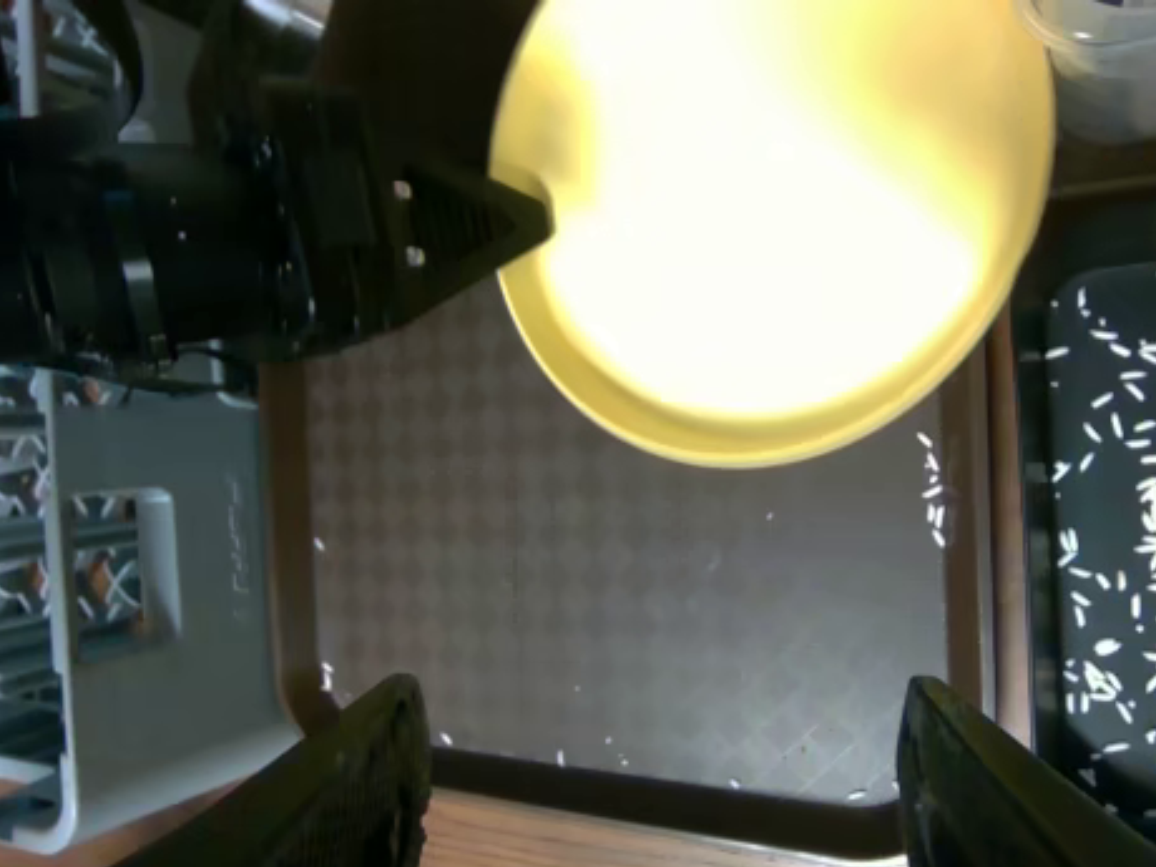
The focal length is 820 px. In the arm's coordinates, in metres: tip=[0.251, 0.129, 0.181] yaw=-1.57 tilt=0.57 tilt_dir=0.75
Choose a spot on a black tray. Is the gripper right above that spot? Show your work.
Black tray: pixel (1104, 229)
Where the gripper would land: (889, 544)
Error right in the image ≈ 0.062 m
Error up in the image ≈ 0.098 m
Image right, in the arm's axes = (cos(yaw), sin(yaw)) = (cos(-1.57), sin(-1.57)) = (0.001, -1.000)
Image up, in the arm's axes = (-sin(yaw), cos(yaw)) = (1.000, 0.001)
Move = error right × image right + error up × image up = 0.062 × (0.001, -1.000) + 0.098 × (1.000, 0.001) = (0.098, -0.062) m
Target = tip + move = (0.251, 0.129) + (0.098, -0.062) = (0.349, 0.067) m
Length of the move = √(0.098² + (-0.062)²) = 0.116 m
Lined up (within 0.02 m)? 0.116 ≥ 0.02, so no
